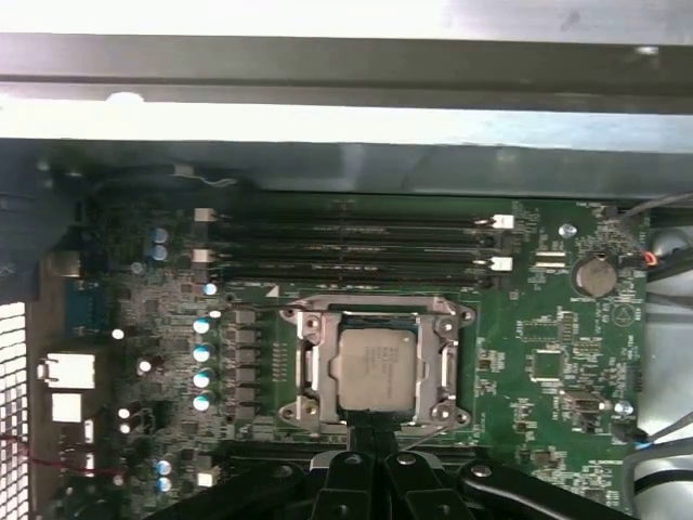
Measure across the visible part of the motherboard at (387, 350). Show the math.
Physical span ≈ 28.7 cm
Endpoints: (111, 357), (642, 344)
Span in pixels = √((642 − 111)² + (357 − 344)²) = 531 px
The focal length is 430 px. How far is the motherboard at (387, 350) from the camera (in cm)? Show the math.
Depth = focal length × physical span ÷ span in pixels = 430 × 28.7 ÷ 531 = 23.2 cm
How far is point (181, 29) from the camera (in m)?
0.24
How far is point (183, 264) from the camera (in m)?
0.23
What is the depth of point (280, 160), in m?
0.18
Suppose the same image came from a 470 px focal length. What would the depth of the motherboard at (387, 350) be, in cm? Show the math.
Depth = focal length × physical span ÷ span in pixels = 470 × 28.7 ÷ 531 = 25.4 cm
